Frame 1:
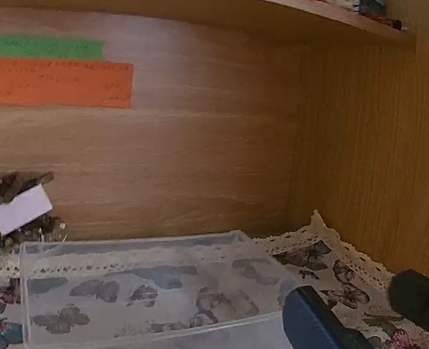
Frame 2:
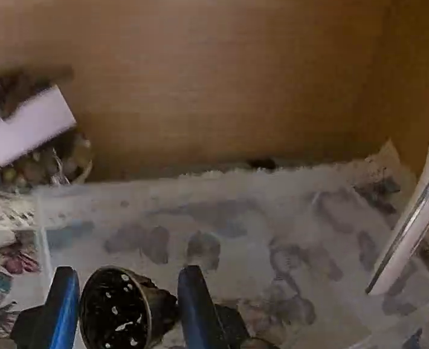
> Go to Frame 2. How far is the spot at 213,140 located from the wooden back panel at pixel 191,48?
119 millimetres
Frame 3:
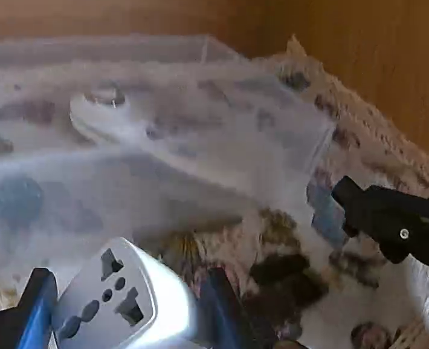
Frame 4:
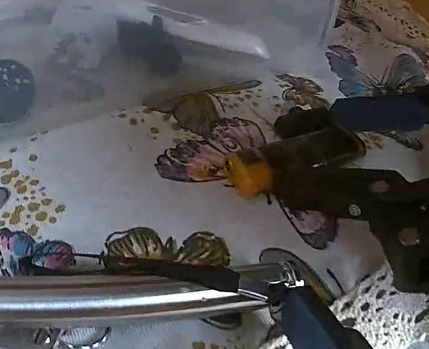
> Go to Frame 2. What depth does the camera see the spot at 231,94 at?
418 millimetres
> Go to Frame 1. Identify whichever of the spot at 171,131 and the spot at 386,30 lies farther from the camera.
the spot at 171,131
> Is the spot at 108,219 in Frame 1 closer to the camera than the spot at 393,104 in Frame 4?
no
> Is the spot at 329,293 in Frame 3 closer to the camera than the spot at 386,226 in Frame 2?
yes
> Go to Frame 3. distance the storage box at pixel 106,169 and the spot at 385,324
195 millimetres
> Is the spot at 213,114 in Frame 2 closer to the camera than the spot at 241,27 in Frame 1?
yes
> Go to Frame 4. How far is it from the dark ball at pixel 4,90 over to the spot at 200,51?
101 millimetres
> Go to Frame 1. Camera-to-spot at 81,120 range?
460 millimetres
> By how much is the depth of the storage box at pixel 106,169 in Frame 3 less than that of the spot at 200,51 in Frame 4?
27 millimetres
